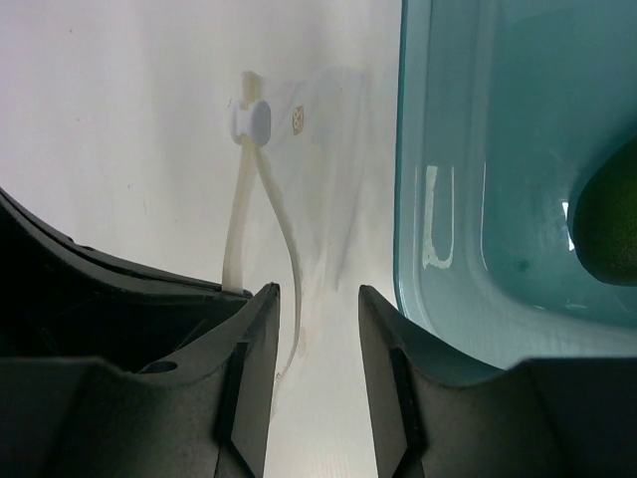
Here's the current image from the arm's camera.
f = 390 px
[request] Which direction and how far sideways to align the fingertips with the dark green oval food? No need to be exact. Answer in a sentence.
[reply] Relative to the jaws, the side-to-side position of the dark green oval food is 14 centimetres to the right.
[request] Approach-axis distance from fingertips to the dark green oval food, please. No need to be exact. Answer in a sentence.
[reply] Looking down the gripper's axis, the fingertips are behind the dark green oval food by 5 centimetres.
